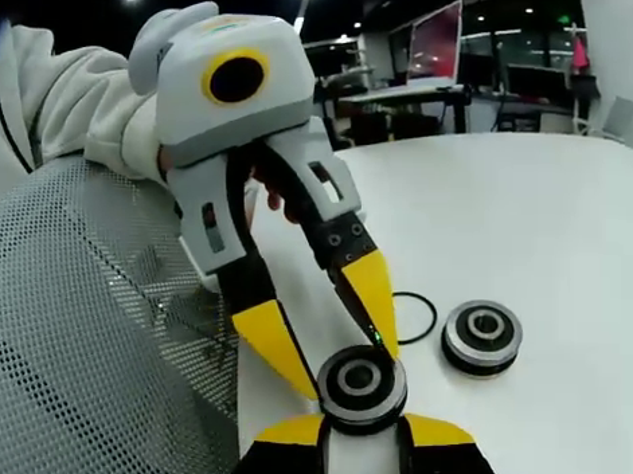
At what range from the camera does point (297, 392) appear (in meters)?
0.13

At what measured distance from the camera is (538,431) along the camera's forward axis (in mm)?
76

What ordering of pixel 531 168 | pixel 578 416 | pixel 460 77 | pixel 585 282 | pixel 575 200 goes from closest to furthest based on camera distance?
pixel 578 416 → pixel 585 282 → pixel 575 200 → pixel 531 168 → pixel 460 77

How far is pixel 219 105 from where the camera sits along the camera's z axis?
0.364 feet

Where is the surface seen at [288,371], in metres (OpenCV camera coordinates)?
(-0.013, 0.054, 0.107)

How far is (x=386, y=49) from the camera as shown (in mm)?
3656

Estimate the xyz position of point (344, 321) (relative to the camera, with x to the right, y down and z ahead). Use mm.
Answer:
(17, 53, 171)

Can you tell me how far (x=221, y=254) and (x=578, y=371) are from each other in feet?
0.64

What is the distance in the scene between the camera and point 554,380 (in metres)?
0.09

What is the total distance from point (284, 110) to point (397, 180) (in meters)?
0.26

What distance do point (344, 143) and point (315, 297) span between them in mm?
3574

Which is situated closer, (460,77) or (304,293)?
(304,293)

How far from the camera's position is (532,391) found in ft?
0.31

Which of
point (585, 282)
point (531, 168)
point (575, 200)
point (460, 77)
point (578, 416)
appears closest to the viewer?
point (578, 416)

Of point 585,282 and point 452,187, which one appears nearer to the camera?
point 585,282

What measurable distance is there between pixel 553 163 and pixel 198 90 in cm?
52.9

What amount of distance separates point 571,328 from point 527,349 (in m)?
0.04

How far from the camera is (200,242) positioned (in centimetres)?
12.3

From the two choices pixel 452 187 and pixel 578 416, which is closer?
pixel 578 416

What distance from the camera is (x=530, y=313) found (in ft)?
0.44

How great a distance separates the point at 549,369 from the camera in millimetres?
100

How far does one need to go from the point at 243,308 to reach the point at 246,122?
0.08 m

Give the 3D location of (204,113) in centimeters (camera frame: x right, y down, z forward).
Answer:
(-5.0, -5.5, 11.0)
